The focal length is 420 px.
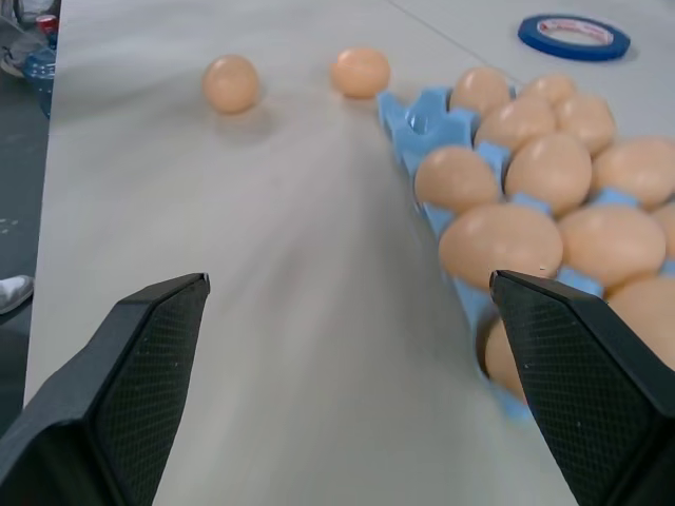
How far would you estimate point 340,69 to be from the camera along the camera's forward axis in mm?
332

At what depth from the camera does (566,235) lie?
0.595 ft

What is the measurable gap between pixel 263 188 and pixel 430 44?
29.1cm

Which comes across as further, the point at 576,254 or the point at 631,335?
the point at 576,254

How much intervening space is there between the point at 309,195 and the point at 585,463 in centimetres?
21.5

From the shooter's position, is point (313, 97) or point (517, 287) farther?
point (313, 97)

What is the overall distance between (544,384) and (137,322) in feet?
0.249

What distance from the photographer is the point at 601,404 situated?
6.4 centimetres

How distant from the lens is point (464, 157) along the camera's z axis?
0.209 metres

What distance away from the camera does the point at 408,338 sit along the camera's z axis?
192 mm

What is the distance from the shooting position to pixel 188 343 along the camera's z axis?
8.9cm

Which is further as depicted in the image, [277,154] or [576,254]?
[277,154]

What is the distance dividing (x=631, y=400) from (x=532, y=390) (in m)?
0.027

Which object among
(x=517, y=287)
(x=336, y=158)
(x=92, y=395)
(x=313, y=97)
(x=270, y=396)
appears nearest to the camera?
(x=92, y=395)

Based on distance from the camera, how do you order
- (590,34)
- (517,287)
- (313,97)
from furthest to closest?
(590,34)
(313,97)
(517,287)

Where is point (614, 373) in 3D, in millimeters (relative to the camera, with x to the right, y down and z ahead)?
(42, 19, 62)

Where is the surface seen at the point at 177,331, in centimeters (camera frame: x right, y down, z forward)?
(-3.1, 1.6, 8.3)

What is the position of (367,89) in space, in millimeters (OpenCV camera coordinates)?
(29, -131, 336)

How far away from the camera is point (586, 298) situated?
0.248ft

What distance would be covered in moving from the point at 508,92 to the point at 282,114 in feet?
0.556

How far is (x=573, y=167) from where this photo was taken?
210 millimetres

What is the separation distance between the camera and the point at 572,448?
71mm

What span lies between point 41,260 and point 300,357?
156mm
